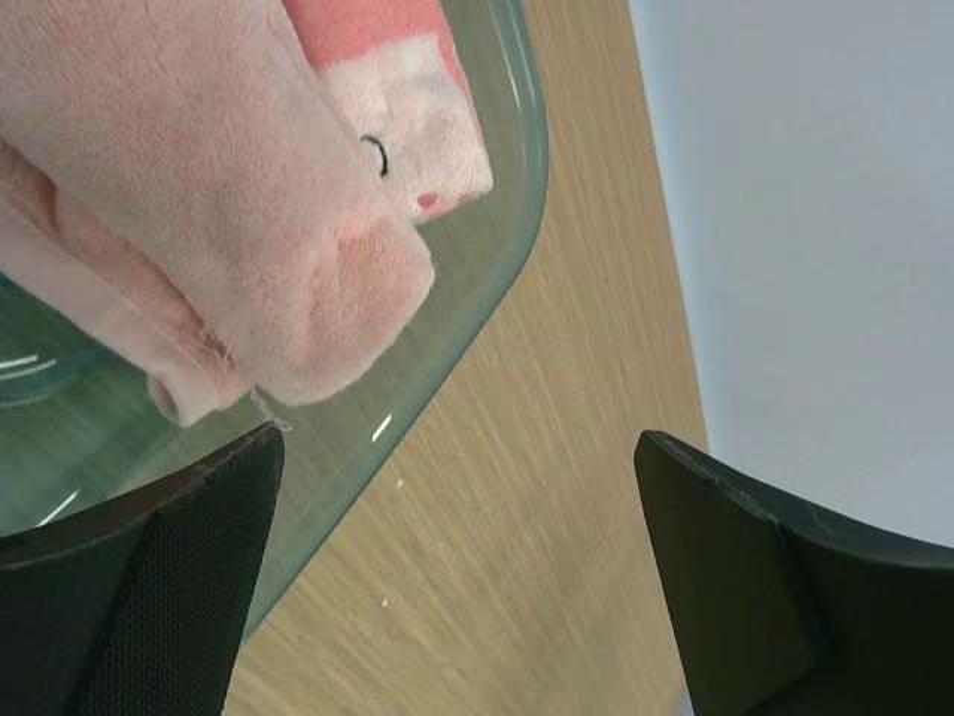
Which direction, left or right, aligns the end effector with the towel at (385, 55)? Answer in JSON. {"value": "left"}
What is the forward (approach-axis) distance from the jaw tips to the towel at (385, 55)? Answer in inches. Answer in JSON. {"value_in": 6.6}
